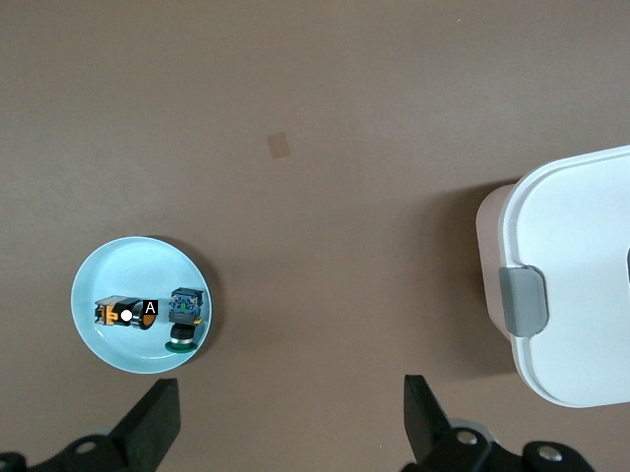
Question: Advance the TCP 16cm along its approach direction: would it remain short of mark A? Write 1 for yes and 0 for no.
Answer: 1

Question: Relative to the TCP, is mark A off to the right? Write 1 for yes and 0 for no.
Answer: 0

